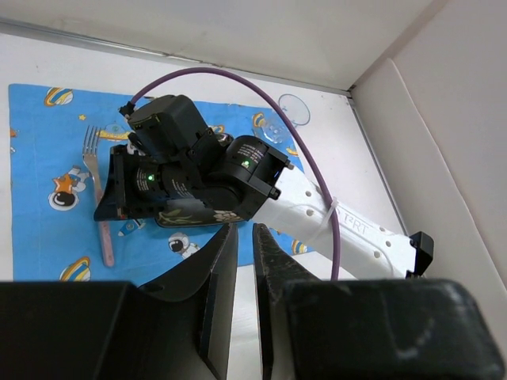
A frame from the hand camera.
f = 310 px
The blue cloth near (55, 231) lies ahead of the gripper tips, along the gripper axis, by 16 centimetres.
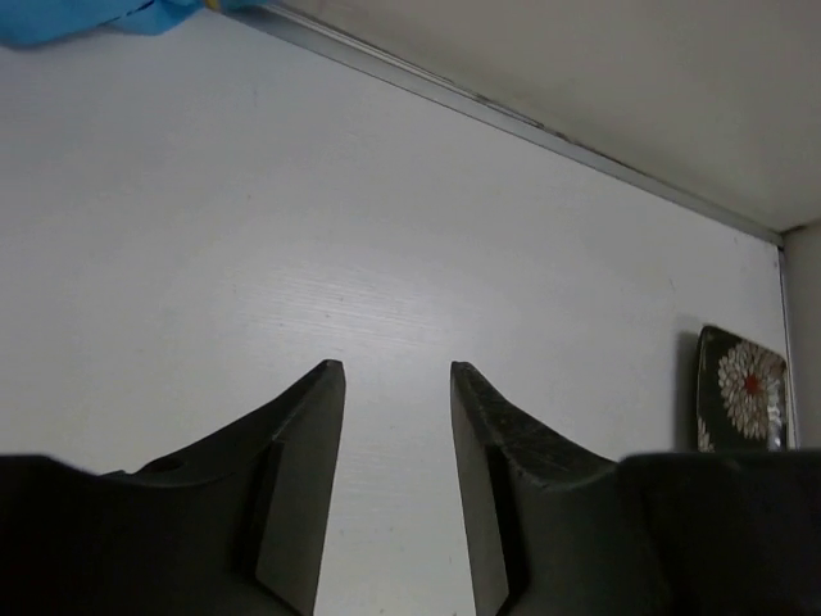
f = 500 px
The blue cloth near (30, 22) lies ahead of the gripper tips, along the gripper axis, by 29 centimetres.
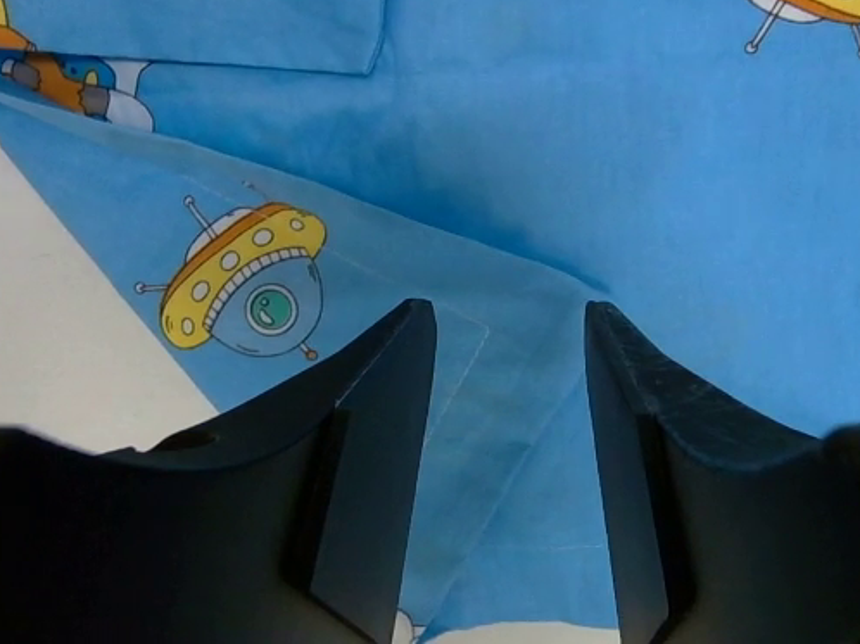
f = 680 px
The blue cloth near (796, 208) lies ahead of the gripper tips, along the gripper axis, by 3 centimetres.
